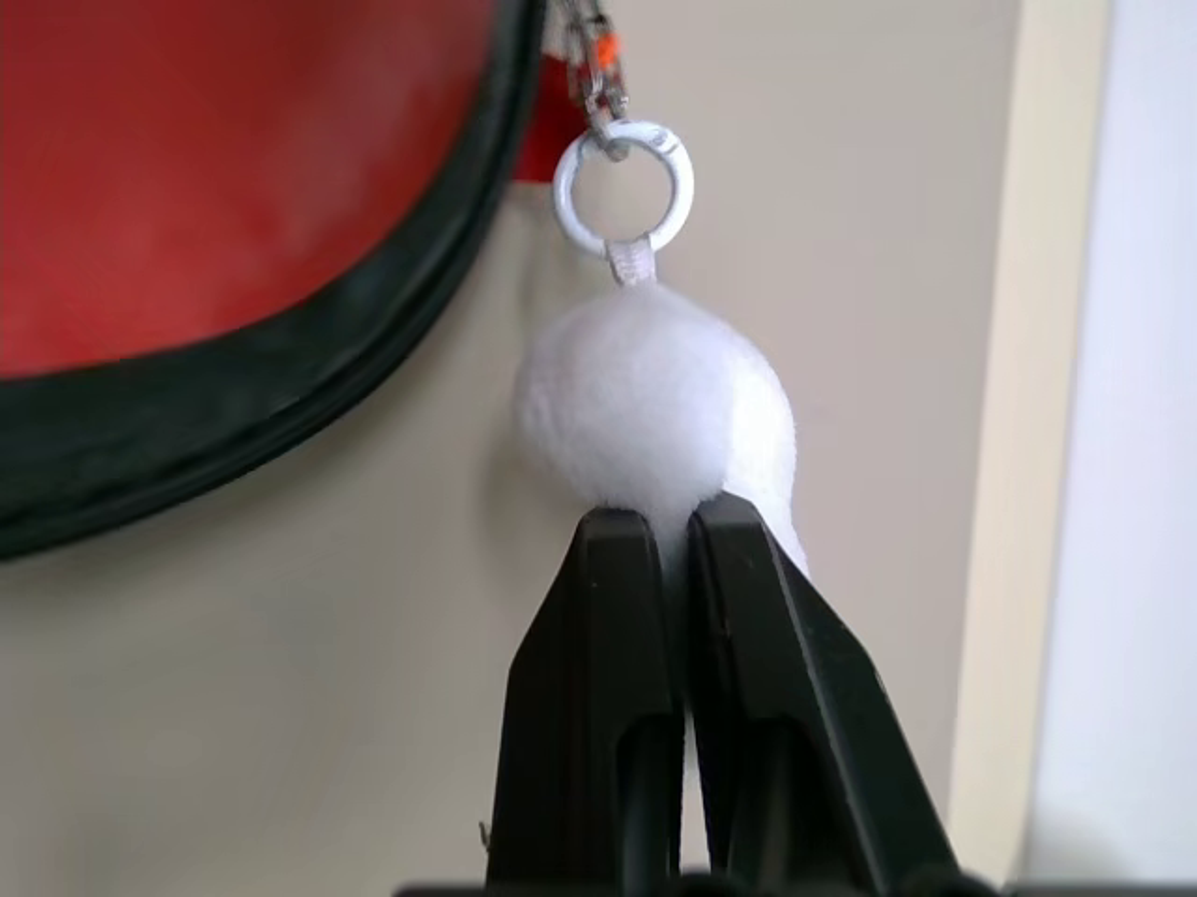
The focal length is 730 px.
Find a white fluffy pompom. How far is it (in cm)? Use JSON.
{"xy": [649, 406], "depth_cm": 8.9}
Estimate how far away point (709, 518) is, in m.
0.08
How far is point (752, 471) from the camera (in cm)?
9.3
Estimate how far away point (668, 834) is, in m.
0.07
